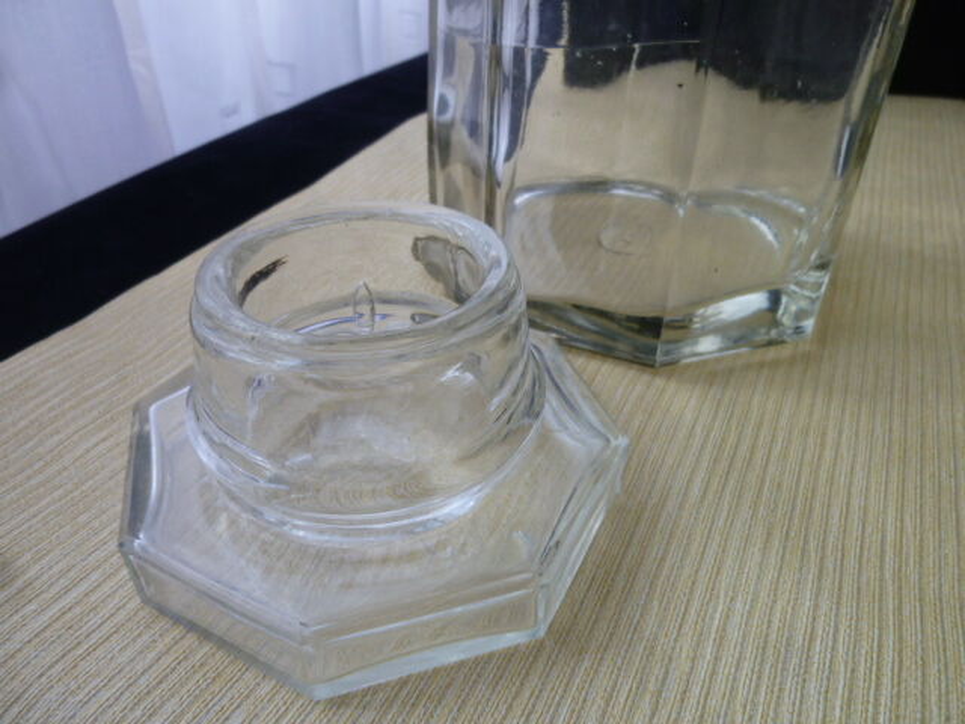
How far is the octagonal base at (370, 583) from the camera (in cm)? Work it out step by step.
Edge pixels: (119, 539), (619, 487)
Actual size ~ 12.5 cm
Size in the image = sqrt((619 - 119)**2 + (539 - 487)**2) = 503 px
Focal length ~ 700 px
Depth = focal length * actual size / size in the image = 700 * 12.5 / 503 = 17.4 cm
